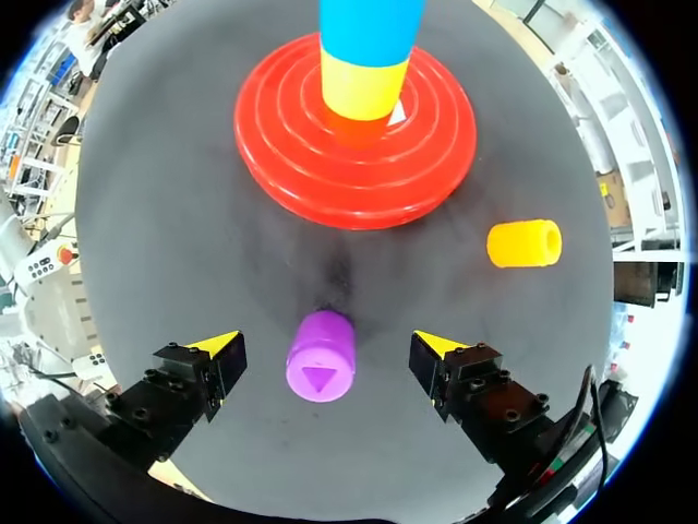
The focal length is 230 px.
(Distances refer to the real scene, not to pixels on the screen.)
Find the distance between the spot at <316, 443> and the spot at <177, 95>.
Roughly 13.7 inches
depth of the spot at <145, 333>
Roughly 5.8 inches
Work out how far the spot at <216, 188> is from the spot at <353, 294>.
Roughly 4.8 inches
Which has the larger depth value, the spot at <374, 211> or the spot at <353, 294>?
The spot at <353, 294>
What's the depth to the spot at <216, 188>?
Roughly 5.7 inches
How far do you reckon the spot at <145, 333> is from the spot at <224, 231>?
Roughly 5.1 inches
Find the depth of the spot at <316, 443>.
Roughly 5.7 inches
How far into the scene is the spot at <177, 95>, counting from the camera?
Roughly 5.8 inches
